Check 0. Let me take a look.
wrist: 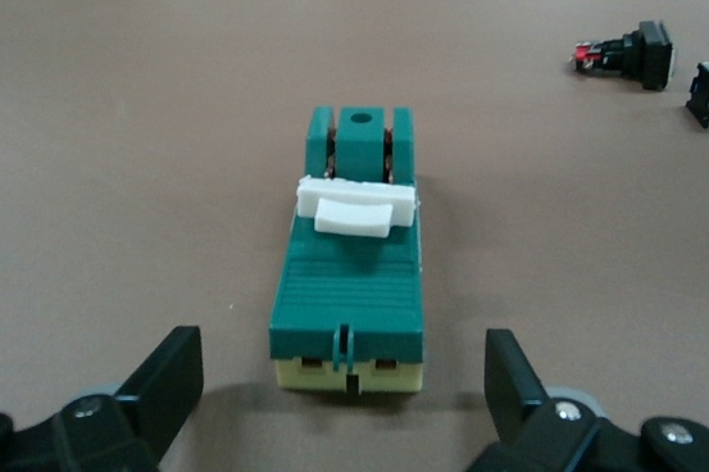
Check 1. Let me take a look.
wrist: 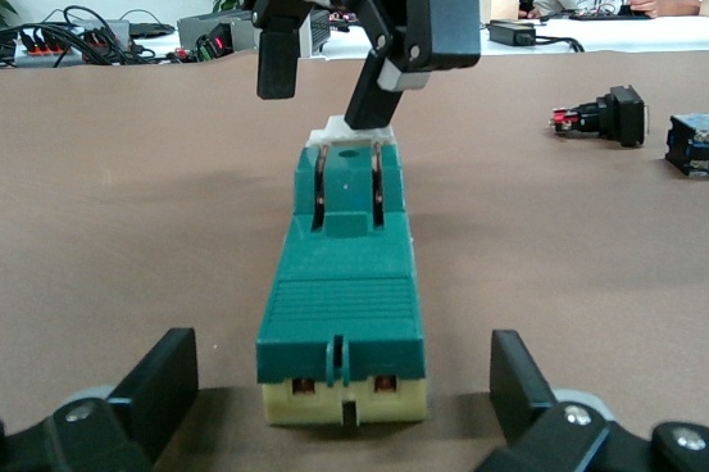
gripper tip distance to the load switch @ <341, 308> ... 4 centimetres.
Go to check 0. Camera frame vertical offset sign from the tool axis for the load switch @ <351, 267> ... Up.
